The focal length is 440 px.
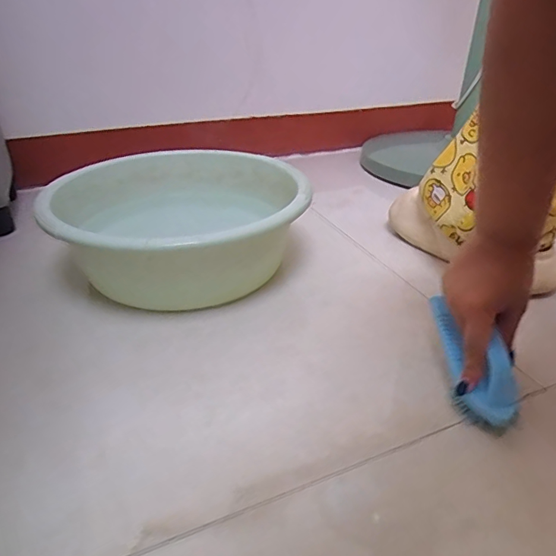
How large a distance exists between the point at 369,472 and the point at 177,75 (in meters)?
0.98

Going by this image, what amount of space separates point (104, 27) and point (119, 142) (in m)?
0.27

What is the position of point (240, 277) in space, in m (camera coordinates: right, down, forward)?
(-0.044, 0.000, 0.527)

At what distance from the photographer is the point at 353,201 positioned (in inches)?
32.64

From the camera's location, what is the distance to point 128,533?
0.31 meters

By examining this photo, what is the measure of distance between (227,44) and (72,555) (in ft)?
2.46

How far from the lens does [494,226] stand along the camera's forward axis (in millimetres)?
371

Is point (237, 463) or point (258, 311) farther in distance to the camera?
point (258, 311)

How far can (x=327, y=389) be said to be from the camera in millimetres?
427

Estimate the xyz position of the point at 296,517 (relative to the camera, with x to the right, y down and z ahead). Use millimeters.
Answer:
(13, 173, 318)

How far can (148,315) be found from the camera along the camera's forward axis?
533 mm

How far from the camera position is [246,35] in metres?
0.81

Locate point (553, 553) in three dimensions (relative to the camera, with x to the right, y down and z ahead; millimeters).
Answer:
(187, 187, 299)

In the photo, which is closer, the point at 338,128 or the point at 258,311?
the point at 258,311

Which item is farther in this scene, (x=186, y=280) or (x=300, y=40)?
(x=300, y=40)

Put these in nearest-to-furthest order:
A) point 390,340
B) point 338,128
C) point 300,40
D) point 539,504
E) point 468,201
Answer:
point 539,504 → point 390,340 → point 468,201 → point 300,40 → point 338,128

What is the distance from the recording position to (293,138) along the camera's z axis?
1.04 m

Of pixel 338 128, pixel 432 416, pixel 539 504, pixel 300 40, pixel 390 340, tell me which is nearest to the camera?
pixel 539 504

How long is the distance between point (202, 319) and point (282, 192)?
0.24 m

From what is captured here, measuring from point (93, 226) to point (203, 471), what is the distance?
426 millimetres

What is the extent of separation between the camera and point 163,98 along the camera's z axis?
3.506 ft

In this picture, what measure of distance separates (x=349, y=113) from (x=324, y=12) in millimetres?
228

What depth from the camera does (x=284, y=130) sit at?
102.7 cm
